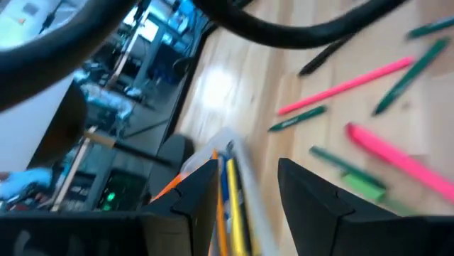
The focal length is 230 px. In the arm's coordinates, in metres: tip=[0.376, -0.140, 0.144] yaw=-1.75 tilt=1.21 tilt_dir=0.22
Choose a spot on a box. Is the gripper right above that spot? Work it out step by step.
Box: at (234, 163)
Going straight down, the gripper lands at: (373, 234)
Offset right in the picture ≈ -0.141 m
Offset up in the picture ≈ 0.123 m
Picture right, in the arm's axes = (cos(yaw), sin(yaw)) = (cos(-1.75), sin(-1.75)) = (-0.178, -0.984)
Picture up, in the arm's axes = (-sin(yaw), cos(yaw)) = (0.984, -0.178)
Move = offset right · picture right + offset up · picture up = -0.141 · (-0.178, -0.984) + 0.123 · (0.984, -0.178) = (0.146, 0.117) m
Goal = tip + move = (0.376, -0.140) + (0.146, 0.117) = (0.522, -0.023) m
Length of the move = √(0.146² + 0.117²) = 0.187 m
Lined up (within 0.02 m)? 0.187 ≥ 0.02, so no
